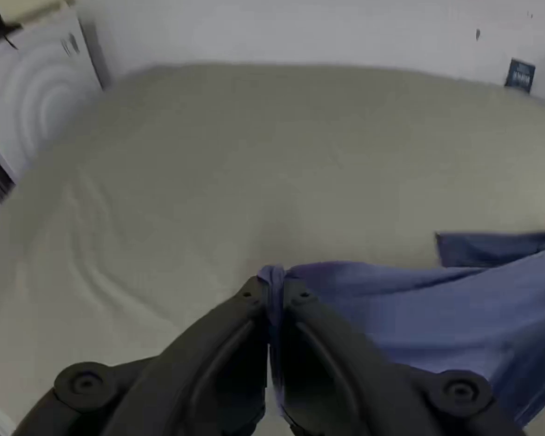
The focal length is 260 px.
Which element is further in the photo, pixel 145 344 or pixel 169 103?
pixel 169 103

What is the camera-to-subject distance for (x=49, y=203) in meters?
0.43

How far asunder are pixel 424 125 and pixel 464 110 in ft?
0.67

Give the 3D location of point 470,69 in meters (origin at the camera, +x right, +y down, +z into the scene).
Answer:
(0.812, -0.563, 0.746)

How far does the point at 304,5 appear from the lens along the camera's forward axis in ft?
2.24

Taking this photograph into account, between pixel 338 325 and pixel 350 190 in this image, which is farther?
pixel 350 190

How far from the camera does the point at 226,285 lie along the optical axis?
0.34 metres

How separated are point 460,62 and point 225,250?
1.09 metres

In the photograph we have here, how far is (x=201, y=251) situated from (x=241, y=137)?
10.66 inches

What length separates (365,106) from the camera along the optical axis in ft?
1.94

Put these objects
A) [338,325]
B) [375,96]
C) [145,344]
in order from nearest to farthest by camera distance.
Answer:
[338,325], [145,344], [375,96]

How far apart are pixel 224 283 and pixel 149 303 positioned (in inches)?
4.13

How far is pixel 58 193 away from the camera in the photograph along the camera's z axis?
1.461ft

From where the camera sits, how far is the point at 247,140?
51.7 cm

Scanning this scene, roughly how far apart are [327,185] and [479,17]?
3.163 ft

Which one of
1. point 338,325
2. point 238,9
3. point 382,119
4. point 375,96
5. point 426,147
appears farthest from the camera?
point 238,9

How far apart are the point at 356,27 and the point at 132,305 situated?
100.0 cm

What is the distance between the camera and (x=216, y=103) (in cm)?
63.1

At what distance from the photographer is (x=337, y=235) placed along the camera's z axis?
0.37m

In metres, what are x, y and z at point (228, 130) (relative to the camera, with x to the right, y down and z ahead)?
(-0.097, -0.189, 0.545)

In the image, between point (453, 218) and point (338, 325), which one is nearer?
point (338, 325)

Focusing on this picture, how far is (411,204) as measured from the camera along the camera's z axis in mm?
392

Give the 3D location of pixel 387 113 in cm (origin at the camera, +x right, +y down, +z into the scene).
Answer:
(28.2, -24.7, 56.7)
